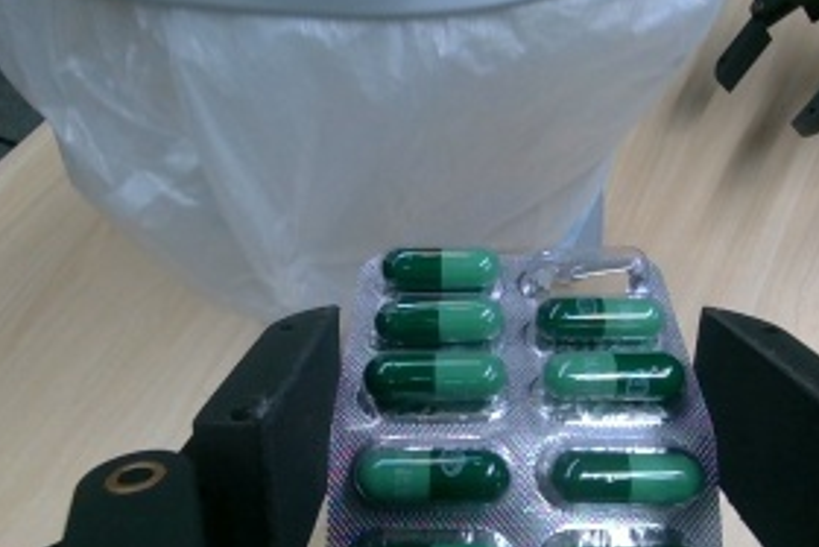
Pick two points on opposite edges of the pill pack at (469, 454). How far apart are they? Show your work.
Physical span ~ 4.9 cm
Opposite edges: (331, 454), (715, 454)
Span in pixels = 715 - 331 = 384 px
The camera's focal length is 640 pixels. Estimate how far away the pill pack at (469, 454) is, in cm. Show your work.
Distance = focal length * physical span / span in pixels = 640 * 4.9 / 384 = 8.2 cm
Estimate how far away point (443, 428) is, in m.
0.082
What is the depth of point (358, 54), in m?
0.159
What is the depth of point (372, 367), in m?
0.083
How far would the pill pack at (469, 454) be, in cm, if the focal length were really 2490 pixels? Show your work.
Distance = focal length * physical span / span in pixels = 2490 * 4.9 / 384 = 31.8 cm
